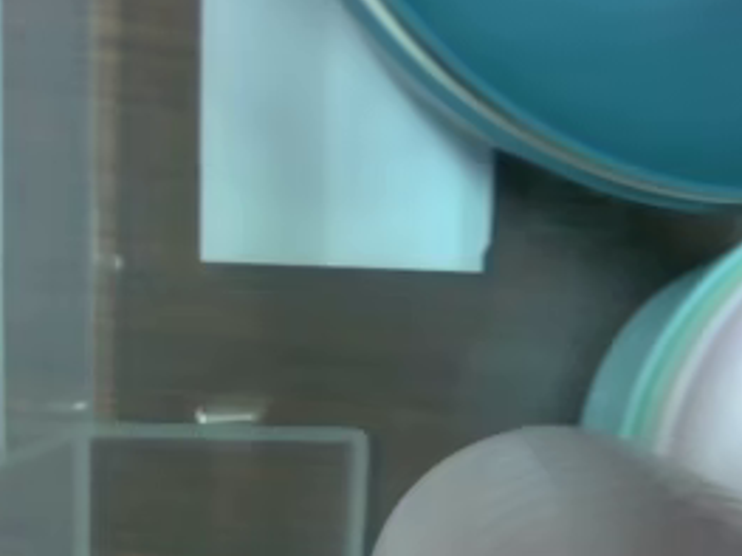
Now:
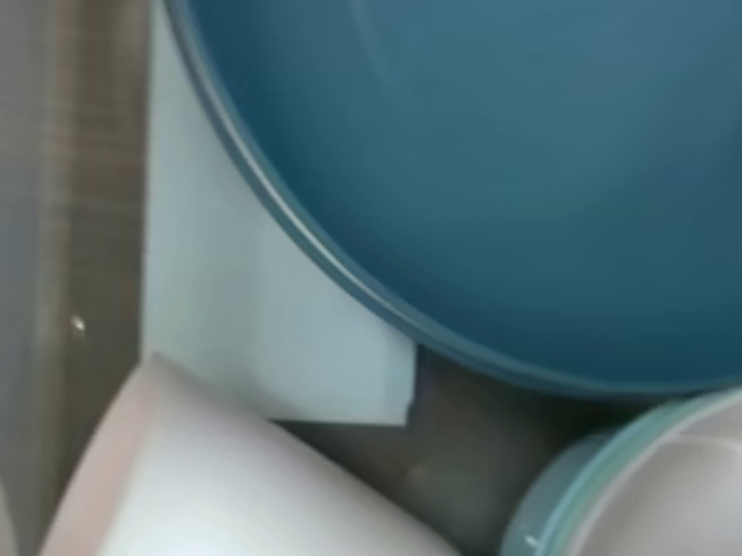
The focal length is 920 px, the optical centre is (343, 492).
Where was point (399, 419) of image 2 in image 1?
[475, 265]
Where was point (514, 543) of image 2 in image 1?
[602, 397]
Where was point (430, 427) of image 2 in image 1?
[504, 279]
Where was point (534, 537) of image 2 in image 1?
[627, 386]
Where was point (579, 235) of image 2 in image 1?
[674, 46]
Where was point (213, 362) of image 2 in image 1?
[276, 206]
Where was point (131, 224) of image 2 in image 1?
[185, 53]
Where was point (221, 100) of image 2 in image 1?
out of view
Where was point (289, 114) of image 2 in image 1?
out of view
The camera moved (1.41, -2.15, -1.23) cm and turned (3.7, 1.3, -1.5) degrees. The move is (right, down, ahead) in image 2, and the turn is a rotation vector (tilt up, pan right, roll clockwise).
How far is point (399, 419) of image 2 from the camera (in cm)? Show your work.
In image 1: (475, 265)
Lens distortion: small
With the camera's turn undone = (475, 265) rotated by (-3.7, -1.3, 1.5) degrees = (457, 331)
Shift in y = 331 - 419 = -88 px
Pixels from centre = 331 - 492 = -161 px
Depth = (focal length * move down - pixels from centre * move ahead) / shift = (920 * (-2.15) - (-161) * (-1.23)) / (-88) = (-1978 - 198.03) / (-88) = -2176.03 / (-88) = 24.7 cm
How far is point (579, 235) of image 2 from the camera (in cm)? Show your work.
In image 1: (674, 46)
Lens distortion: small
With the camera's turn undone = (674, 46) rotated by (-3.7, -1.3, 1.5) degrees = (652, 128)
Shift in y = 128 - 235 = -107 px
Pixels from centre = 128 - 492 = -364 px
Depth = (focal length * move down - pixels from centre * move ahead) / shift = (920 * (-2.15) - (-364) * (-1.23)) / (-107) = (-1978 - 447.72) / (-107) = -2425.72 / (-107) = 22.7 cm
